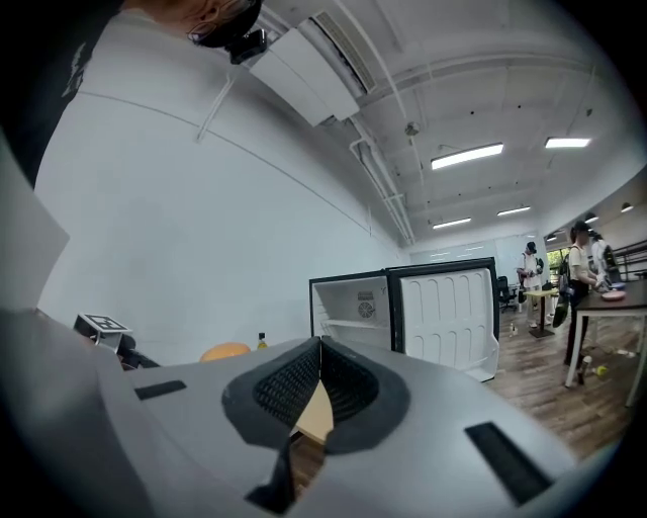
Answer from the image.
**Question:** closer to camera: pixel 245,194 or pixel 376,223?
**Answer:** pixel 245,194

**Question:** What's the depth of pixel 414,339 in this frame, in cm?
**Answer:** approximately 38.6 cm

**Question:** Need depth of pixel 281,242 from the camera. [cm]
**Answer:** approximately 98.4 cm

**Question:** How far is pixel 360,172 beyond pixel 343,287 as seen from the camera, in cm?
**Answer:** approximately 164.9 cm

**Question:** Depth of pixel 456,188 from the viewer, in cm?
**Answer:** approximately 269.4 cm

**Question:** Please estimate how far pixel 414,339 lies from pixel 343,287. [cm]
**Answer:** approximately 48.5 cm

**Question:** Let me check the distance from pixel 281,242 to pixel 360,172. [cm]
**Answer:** approximately 227.7 cm

